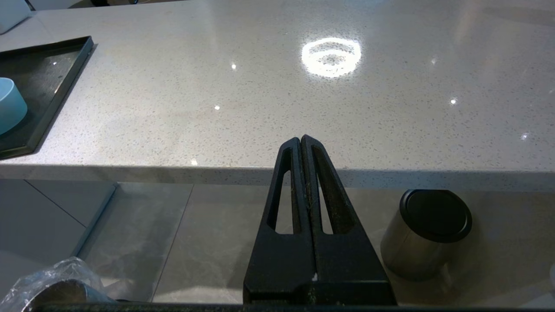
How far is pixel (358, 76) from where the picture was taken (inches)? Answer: 17.3 inches
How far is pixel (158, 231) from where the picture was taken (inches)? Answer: 47.5 inches
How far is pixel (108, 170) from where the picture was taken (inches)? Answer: 14.6 inches
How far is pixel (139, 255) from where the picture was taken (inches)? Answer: 44.9 inches
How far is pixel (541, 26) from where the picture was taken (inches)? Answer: 19.1 inches
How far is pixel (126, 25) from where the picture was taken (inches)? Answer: 27.1 inches
